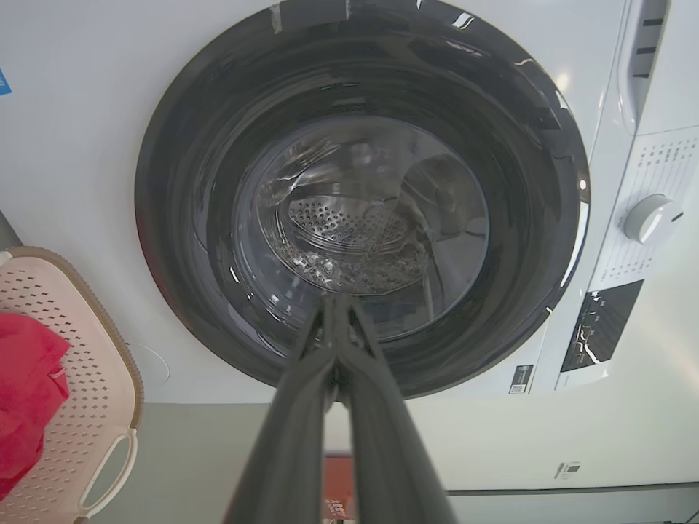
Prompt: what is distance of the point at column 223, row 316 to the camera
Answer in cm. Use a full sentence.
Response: The z-distance from the camera to the point at column 223, row 316 is 42.1 centimeters.

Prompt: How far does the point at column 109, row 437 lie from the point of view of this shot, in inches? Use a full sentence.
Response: The distance between the lens and the point at column 109, row 437 is 17.4 inches.

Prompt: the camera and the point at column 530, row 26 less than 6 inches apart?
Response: no

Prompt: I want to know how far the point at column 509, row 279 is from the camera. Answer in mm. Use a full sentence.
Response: The distance between the lens and the point at column 509, row 279 is 399 millimeters.

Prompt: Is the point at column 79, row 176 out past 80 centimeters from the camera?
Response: no

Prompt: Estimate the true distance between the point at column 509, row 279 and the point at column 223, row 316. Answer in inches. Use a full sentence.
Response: The actual distance between the point at column 509, row 279 and the point at column 223, row 316 is close to 13.2 inches.

